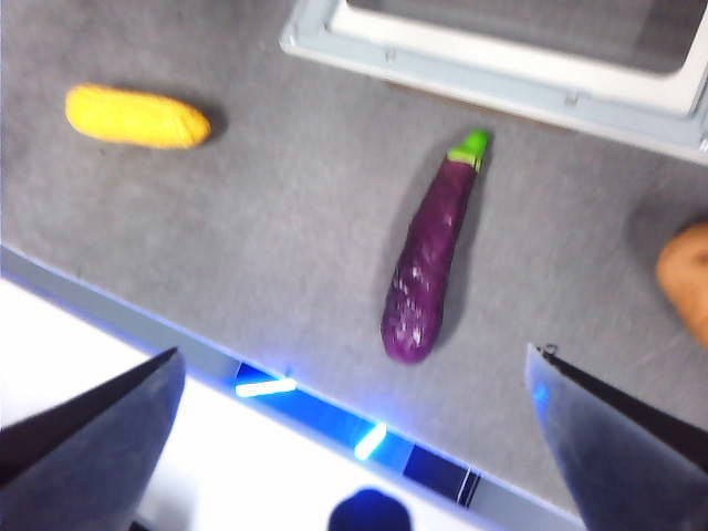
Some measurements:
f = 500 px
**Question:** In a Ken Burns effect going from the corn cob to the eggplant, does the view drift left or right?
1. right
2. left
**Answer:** 1.

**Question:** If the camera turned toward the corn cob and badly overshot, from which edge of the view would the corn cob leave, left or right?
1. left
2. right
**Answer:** 2.

